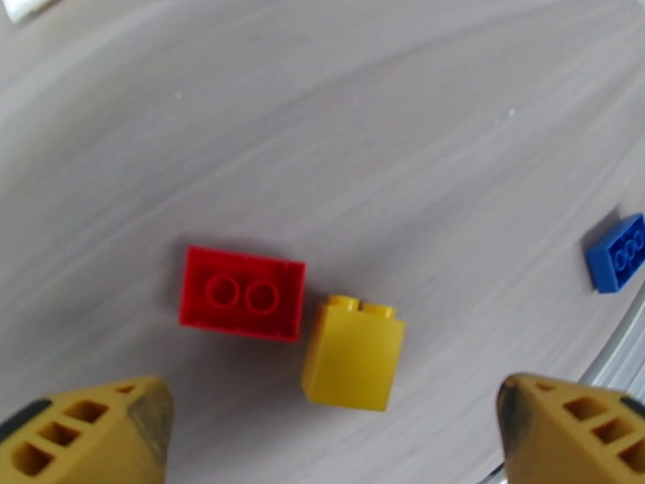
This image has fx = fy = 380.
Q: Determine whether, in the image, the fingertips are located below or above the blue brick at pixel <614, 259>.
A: Below.
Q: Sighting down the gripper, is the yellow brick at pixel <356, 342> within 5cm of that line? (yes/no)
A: Yes.
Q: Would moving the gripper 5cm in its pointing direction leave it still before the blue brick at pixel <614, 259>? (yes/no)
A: Yes.
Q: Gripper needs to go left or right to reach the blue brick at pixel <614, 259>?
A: Right.
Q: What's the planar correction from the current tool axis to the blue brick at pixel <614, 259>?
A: 18.2cm to the right, 2.1cm down.
